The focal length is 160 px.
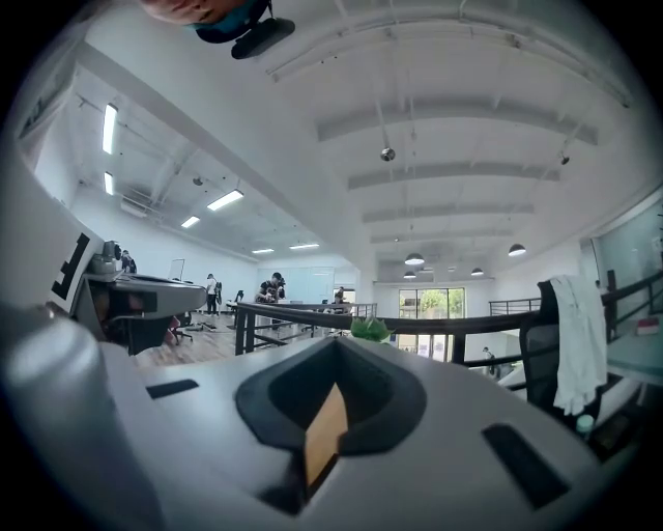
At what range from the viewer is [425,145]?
2.145 m

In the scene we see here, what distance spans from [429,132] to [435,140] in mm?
223

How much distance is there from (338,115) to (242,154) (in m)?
1.683

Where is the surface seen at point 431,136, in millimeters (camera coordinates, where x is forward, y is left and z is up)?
(1930, -1620, 2060)

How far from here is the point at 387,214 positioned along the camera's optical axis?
438.1 centimetres

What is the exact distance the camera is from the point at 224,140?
2.917ft

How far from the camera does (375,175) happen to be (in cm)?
310.5

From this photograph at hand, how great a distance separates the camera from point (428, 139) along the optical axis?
78.92 inches

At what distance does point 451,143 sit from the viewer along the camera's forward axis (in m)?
1.945

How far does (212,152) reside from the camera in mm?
942

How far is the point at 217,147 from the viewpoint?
90.4 centimetres

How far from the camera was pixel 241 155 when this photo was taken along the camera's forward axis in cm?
105.5

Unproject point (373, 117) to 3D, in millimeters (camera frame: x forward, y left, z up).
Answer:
(1761, -576, 2071)

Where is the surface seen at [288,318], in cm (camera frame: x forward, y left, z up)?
(103.3, 31.6, -40.7)
